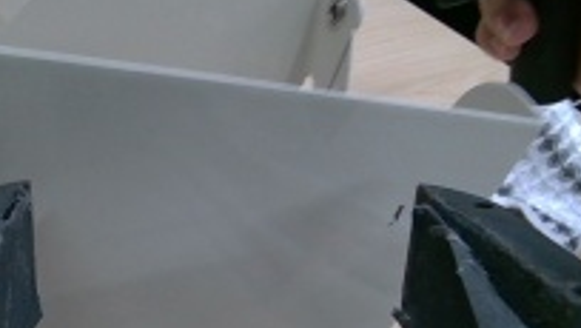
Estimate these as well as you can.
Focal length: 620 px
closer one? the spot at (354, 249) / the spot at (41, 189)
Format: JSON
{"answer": "spot at (41, 189)"}

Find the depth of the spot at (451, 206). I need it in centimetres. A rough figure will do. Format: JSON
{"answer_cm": 10}

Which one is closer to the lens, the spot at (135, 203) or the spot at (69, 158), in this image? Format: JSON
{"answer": "spot at (69, 158)"}

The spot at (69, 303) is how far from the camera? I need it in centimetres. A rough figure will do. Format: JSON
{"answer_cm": 12}

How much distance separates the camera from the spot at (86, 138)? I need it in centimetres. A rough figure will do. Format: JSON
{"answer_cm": 10}

